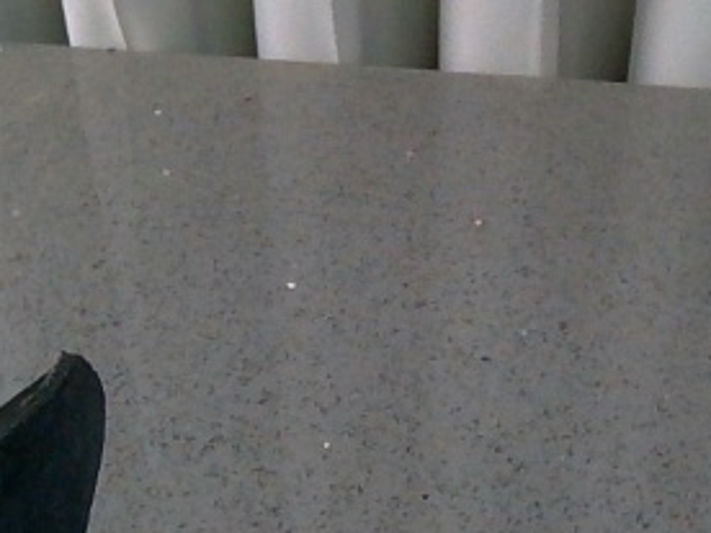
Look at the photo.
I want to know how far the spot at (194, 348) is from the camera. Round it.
About 47 centimeters from the camera.
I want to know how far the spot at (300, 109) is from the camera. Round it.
About 66 centimeters from the camera.
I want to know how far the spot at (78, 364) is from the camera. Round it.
About 10 centimeters from the camera.
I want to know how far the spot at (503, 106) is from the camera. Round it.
About 66 centimeters from the camera.
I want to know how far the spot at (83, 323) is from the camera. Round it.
About 49 centimeters from the camera.
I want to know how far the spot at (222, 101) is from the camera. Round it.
About 68 centimeters from the camera.
